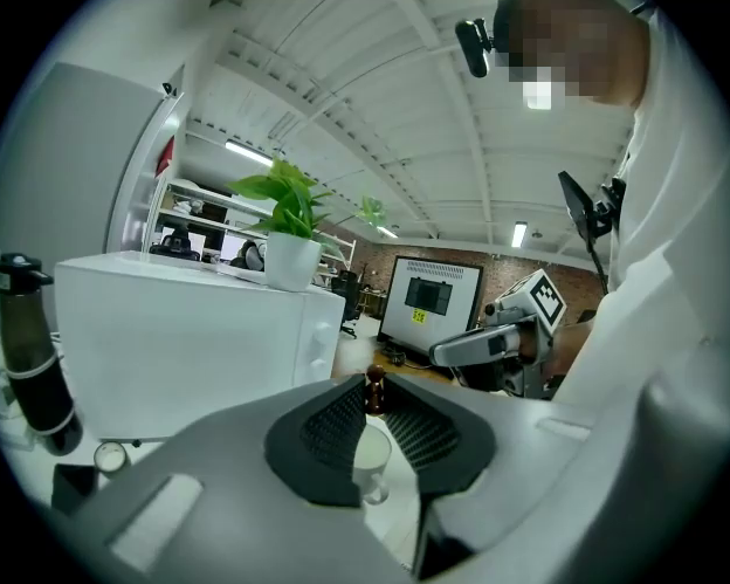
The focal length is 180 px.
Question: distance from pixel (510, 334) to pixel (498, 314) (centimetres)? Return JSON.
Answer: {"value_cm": 4.8}

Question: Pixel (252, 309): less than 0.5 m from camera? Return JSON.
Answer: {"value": true}

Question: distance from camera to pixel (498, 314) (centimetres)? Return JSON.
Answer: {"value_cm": 20.6}

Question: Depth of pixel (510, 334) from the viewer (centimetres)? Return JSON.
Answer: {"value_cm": 16.5}

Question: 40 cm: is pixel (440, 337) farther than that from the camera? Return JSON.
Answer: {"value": true}

